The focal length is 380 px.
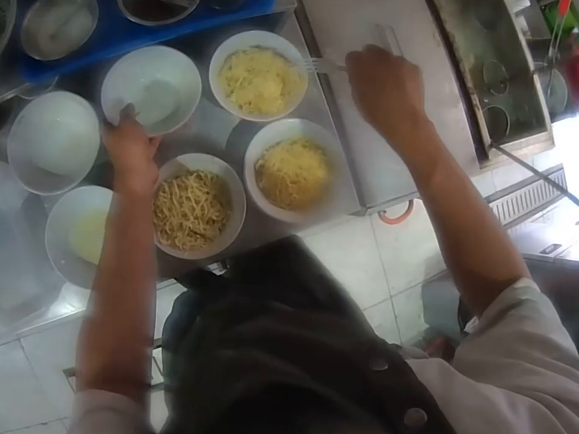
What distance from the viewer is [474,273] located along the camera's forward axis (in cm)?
37.7

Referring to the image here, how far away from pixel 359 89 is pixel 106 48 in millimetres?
343

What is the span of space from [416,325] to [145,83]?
165.4 centimetres

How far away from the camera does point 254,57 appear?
549mm

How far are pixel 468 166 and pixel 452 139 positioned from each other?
0.07 meters

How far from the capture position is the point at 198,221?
0.54 m

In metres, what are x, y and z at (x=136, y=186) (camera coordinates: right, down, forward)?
(-0.179, -0.037, 0.413)

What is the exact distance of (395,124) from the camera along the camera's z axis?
386 millimetres

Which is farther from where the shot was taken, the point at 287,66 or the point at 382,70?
the point at 287,66

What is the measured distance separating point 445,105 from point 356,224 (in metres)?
0.96

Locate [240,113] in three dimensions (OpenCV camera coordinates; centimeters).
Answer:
(-7.6, -16.0, 56.3)

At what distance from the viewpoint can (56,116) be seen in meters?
0.47

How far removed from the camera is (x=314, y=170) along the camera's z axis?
0.59 m

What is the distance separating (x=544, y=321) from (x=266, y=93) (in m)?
0.49

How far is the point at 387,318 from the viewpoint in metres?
1.72

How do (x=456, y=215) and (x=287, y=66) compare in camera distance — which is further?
(x=287, y=66)

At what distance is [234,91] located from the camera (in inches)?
22.06

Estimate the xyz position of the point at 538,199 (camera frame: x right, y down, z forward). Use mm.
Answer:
(1644, -131, 2092)

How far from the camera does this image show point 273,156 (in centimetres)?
57.8

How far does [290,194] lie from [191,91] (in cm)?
22.8
